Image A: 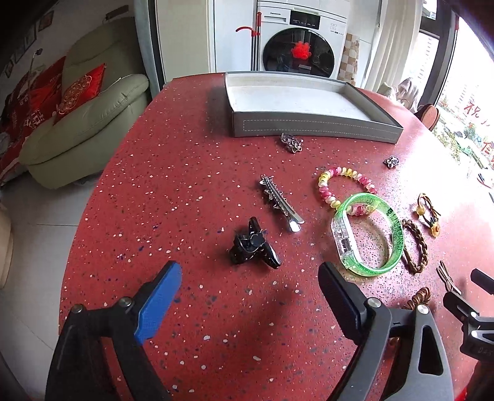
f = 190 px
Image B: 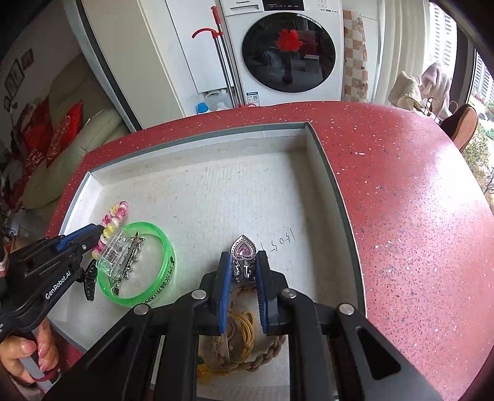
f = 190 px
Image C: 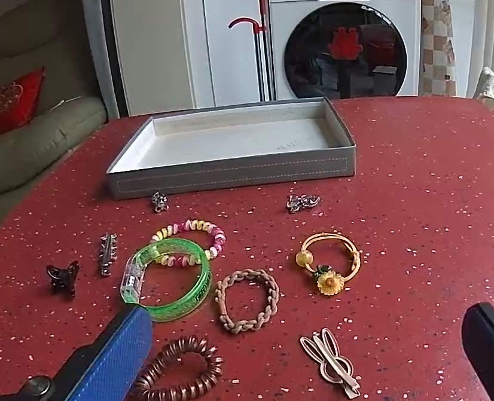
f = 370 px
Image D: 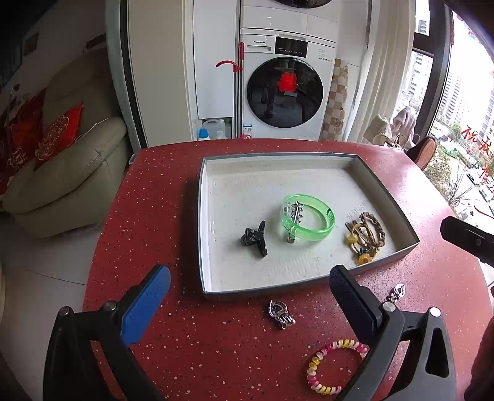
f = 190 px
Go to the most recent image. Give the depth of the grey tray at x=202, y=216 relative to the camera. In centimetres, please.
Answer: 22.7 cm
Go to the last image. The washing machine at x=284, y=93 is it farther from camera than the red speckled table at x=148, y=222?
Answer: yes
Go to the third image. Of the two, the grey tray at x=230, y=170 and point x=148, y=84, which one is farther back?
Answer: point x=148, y=84
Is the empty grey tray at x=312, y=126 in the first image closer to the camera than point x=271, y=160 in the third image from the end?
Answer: no
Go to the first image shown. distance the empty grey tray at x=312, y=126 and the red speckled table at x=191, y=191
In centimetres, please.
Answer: 17.2 cm
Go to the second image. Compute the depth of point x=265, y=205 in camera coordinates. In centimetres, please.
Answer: 15.8 cm
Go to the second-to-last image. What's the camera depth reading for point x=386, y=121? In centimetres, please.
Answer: 54.7 cm
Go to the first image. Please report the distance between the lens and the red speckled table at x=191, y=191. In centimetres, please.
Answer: 18.0 cm
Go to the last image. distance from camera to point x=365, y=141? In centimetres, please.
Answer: 104.2 cm
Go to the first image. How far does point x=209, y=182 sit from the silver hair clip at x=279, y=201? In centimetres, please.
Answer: 7.2 cm
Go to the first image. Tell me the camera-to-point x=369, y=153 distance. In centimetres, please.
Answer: 22.8 cm
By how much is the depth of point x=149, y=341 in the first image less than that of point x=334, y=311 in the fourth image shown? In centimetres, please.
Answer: 7.1 cm
